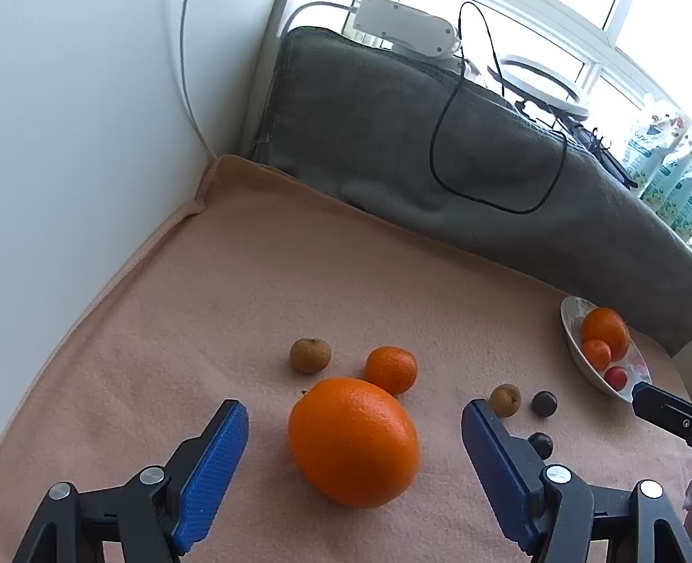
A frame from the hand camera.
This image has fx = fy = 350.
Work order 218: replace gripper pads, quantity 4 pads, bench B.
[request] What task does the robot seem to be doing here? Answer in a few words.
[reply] Picking up fruit
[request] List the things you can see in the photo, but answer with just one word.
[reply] Fruit
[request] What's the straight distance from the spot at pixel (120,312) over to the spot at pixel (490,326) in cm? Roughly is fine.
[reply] 34 cm.
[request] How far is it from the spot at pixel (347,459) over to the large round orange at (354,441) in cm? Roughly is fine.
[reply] 1 cm.
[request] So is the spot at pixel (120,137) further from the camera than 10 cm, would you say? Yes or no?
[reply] Yes.
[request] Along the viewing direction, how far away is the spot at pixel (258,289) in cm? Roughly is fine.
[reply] 28 cm.
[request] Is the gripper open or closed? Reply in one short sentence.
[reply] The gripper is open.
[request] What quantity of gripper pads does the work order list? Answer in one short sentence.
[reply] The work order lists 4 pads.
